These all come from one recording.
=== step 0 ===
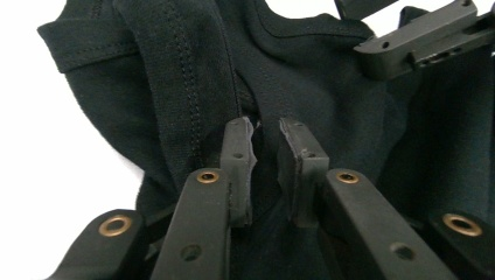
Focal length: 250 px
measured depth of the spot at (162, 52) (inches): 4
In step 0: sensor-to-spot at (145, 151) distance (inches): 4
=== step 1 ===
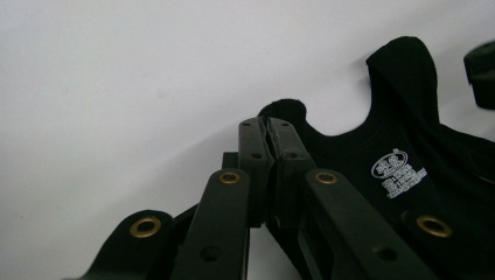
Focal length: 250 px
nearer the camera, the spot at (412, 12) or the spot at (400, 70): spot at (400, 70)
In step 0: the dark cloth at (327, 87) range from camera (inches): 6
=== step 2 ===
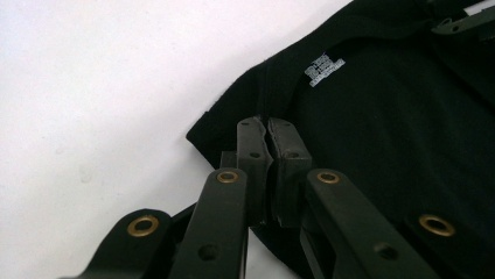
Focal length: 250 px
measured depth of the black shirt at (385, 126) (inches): 5
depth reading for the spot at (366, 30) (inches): 6
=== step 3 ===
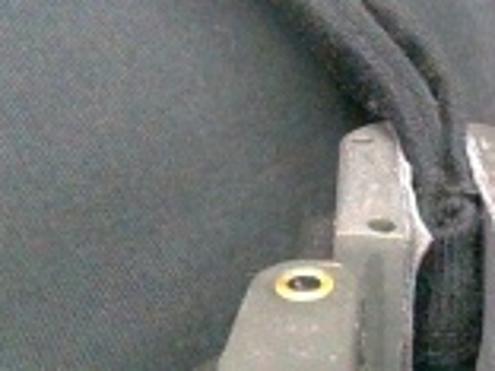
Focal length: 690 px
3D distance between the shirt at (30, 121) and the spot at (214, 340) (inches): 2
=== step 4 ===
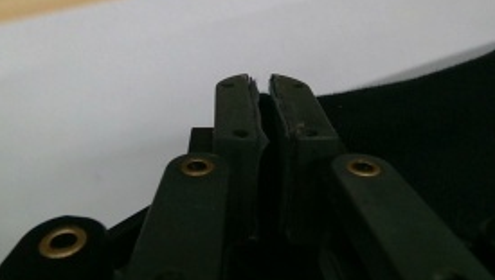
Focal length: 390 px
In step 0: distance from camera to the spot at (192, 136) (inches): 4
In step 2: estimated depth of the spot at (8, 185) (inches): 5
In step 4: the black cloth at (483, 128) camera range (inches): 8
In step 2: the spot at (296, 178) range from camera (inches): 3
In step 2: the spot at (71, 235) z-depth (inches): 4
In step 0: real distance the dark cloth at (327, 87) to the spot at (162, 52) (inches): 4
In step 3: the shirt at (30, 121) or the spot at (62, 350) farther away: shirt at (30, 121)
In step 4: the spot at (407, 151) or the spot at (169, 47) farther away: spot at (169, 47)
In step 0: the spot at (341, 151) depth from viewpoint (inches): 6
